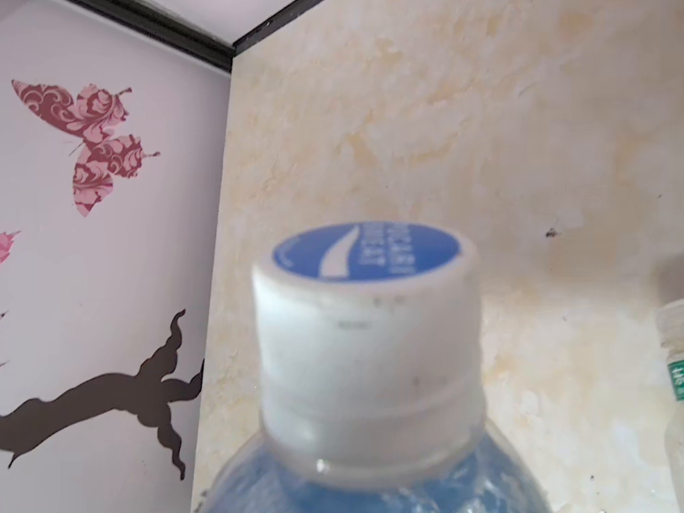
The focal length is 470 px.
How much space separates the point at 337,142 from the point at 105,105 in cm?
38.3

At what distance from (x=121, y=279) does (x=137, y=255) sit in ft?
0.135

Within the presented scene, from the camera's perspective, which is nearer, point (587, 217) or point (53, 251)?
point (587, 217)

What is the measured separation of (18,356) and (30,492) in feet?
0.558

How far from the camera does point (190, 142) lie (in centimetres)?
78.7

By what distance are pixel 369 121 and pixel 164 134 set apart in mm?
401

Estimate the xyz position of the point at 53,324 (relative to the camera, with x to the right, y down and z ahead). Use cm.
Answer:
(-38.8, 8.8, 66.1)

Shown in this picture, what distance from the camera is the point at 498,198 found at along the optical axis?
14.77 inches

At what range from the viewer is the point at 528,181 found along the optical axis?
14.06 inches

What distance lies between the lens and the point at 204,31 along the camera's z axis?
30.63 inches

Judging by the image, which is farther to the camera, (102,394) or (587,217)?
(102,394)

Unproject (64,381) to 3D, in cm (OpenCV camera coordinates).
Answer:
(-37.8, 16.3, 66.6)

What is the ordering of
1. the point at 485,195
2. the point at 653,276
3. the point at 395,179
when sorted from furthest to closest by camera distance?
the point at 395,179, the point at 485,195, the point at 653,276

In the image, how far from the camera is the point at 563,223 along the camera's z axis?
1.088 ft

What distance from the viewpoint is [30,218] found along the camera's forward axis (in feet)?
2.123

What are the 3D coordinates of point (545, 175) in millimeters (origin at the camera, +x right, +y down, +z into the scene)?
(155, -57, 347)

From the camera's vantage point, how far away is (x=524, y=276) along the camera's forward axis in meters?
0.350

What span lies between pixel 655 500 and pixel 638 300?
0.376 ft

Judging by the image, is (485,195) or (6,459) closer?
(485,195)

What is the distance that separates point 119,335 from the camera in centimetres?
71.4

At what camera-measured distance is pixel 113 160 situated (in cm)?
71.5

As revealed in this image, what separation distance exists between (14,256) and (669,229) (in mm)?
719

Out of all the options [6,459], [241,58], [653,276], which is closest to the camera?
[653,276]
